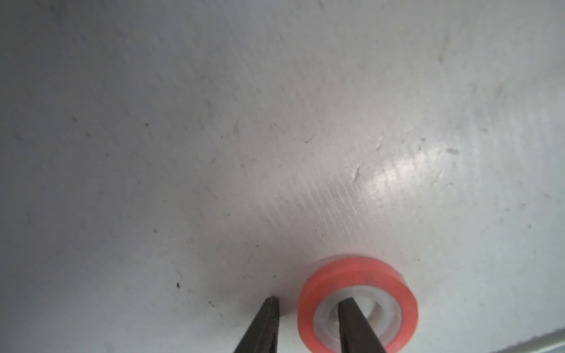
Pixel (386, 23) has a depth from the camera of 60 millimetres.
Taking depth into account, pixel (506, 181) and pixel (65, 128) are 163 millimetres apart.
The depth of pixel (440, 244) is 83 millimetres.
Between pixel (160, 49) and pixel (91, 318), the one closer to the camera is pixel (160, 49).
Pixel (65, 128) sits 71 millimetres from the camera.
Pixel (506, 181) lies at roughly 75 millimetres from the camera.
The segment joining pixel (91, 318) and pixel (440, 244) has a length of 168 millimetres.
